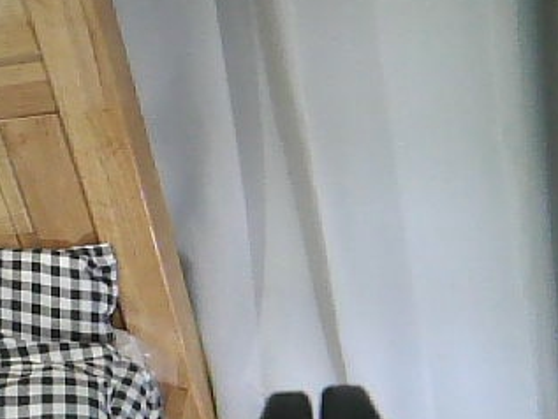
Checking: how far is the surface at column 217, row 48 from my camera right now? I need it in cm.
96.4 centimetres

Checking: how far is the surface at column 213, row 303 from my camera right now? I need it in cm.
103.7 centimetres

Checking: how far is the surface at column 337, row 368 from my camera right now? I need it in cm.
102.4 centimetres

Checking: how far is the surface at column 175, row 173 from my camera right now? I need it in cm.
100.0 centimetres

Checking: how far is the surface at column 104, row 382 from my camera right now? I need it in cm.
83.3 centimetres

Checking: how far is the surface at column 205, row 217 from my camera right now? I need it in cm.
101.6 centimetres

